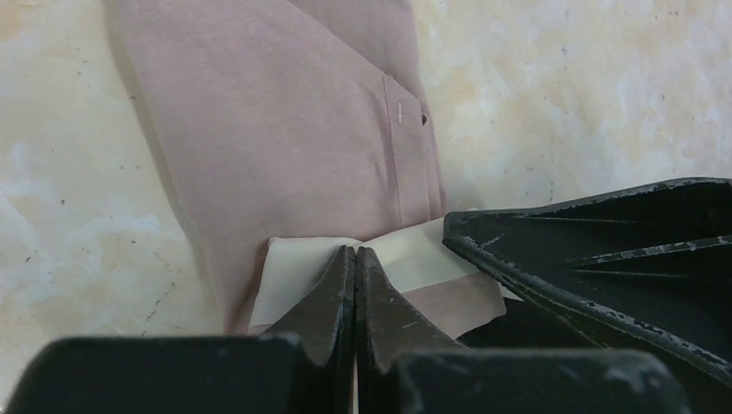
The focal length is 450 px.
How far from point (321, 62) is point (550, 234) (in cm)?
9.5

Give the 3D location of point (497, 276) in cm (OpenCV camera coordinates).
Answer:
(3.8, 2.0, 13.4)

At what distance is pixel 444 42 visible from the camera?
0.610 ft

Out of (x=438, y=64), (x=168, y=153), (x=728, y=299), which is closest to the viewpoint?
(x=728, y=299)

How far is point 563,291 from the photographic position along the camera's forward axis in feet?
0.398

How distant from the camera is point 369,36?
0.547 feet

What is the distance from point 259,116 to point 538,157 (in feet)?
0.412

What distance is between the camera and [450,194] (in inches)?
7.26

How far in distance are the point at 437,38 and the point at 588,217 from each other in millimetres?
93

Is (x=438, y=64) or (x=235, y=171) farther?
(x=438, y=64)

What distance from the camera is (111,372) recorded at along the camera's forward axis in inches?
1.28

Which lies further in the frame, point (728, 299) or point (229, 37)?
point (229, 37)

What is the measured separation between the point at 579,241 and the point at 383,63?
0.301 ft

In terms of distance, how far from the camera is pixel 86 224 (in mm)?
131

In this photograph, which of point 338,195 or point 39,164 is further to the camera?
point 338,195

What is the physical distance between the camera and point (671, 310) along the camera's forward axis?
11.6 centimetres

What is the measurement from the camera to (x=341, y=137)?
16.0 cm

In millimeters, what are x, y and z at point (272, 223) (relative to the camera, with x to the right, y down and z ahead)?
(-32, 6, 152)

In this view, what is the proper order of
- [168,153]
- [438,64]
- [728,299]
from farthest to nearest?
[438,64] → [168,153] → [728,299]

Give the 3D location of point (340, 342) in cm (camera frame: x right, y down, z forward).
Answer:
(-0.5, 2.3, 7.9)

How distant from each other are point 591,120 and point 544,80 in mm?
33

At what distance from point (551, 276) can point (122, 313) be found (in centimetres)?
12.5

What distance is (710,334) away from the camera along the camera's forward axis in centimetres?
11.0
